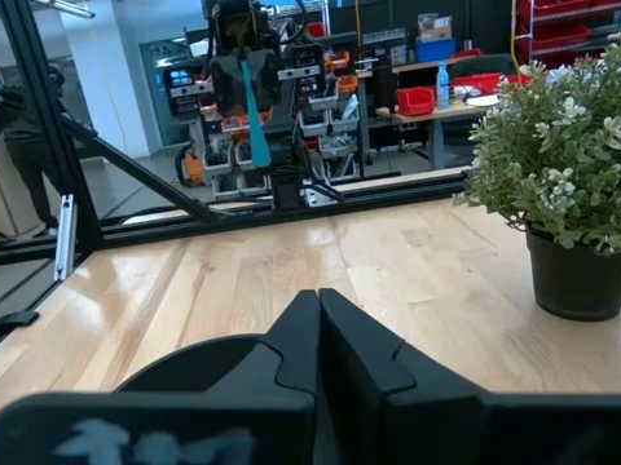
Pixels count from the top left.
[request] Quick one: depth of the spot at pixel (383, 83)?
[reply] 91.1 inches from the camera.
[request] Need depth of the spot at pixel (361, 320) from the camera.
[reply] Maybe 3.3 inches.
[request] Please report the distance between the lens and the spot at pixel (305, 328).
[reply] I'd estimate 3.1 inches.
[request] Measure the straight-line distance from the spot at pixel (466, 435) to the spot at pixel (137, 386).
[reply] Approximately 9.8 inches.
